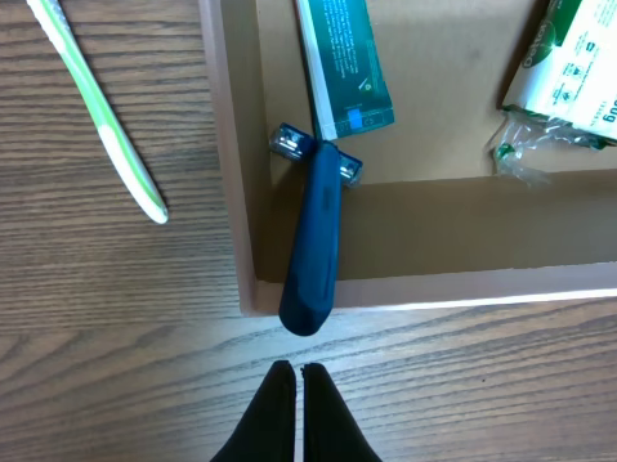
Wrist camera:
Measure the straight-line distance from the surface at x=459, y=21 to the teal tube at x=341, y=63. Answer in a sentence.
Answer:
The direct distance between the surface at x=459, y=21 and the teal tube at x=341, y=63 works out to 5.2 cm.
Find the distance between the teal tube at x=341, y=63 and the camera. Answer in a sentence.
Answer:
From the lens, the teal tube at x=341, y=63 is about 16.5 cm away.
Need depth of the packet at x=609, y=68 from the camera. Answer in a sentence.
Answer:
Along the camera's viewing axis, the packet at x=609, y=68 is 15.1 cm out.
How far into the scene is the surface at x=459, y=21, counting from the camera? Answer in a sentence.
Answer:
In camera coordinates, the surface at x=459, y=21 has a depth of 16.9 cm.
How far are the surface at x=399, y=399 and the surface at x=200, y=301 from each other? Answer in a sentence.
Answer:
Between the surface at x=399, y=399 and the surface at x=200, y=301, the distance is 12.8 cm.
